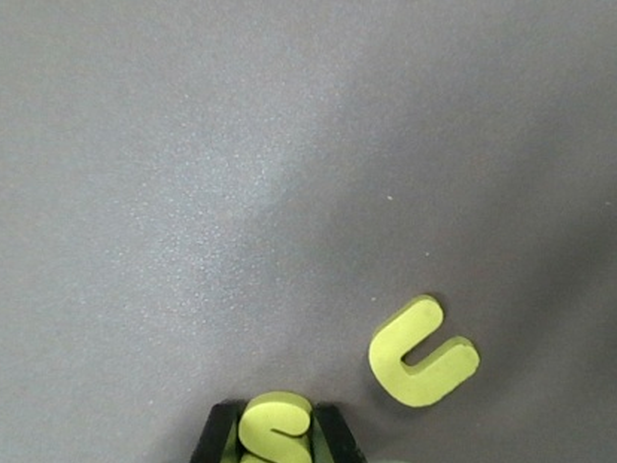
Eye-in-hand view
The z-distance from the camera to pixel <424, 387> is 146 millimeters.
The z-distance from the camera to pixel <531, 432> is 150 millimeters.
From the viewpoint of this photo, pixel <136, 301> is 160 millimeters away.
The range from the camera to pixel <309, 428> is 152 millimeters.
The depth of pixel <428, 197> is 150 millimeters.
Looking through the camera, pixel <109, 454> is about 163 millimeters away.
